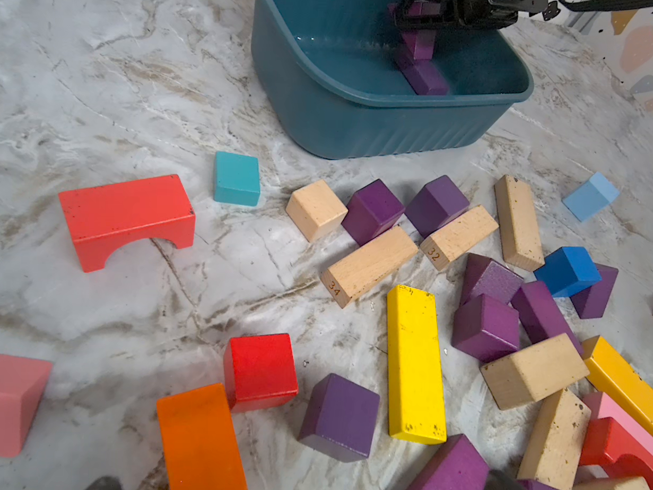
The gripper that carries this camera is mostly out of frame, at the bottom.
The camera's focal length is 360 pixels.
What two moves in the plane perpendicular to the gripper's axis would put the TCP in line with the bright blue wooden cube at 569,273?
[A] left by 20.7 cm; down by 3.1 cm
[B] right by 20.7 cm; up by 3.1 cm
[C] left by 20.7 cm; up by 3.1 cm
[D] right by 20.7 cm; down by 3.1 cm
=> D
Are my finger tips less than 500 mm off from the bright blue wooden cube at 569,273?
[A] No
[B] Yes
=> B
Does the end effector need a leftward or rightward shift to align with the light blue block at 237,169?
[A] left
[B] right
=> A
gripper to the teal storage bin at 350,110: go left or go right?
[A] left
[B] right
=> B
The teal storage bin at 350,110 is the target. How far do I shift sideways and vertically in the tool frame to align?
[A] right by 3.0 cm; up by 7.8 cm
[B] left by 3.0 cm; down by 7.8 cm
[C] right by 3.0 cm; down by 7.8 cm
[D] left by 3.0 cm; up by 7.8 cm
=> A
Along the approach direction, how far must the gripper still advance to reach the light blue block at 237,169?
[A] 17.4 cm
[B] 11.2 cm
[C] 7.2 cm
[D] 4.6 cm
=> A
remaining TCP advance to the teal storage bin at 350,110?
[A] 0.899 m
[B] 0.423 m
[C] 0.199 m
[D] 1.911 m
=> C
